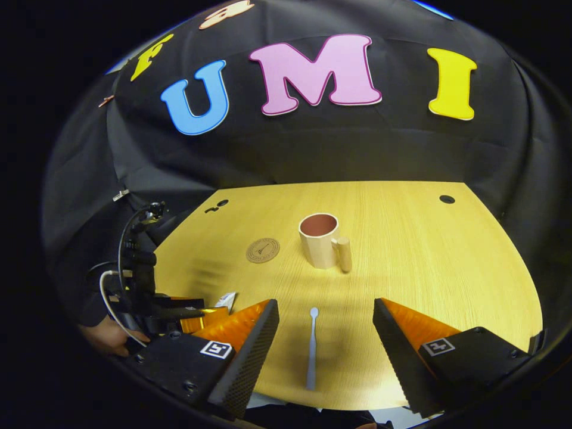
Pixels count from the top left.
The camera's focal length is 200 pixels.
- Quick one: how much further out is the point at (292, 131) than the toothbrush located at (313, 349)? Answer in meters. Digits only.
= 0.341
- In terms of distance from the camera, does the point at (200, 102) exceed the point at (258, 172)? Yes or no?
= No
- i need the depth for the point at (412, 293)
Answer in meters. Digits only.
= 0.246
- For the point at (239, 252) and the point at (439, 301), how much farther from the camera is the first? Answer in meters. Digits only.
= 0.272
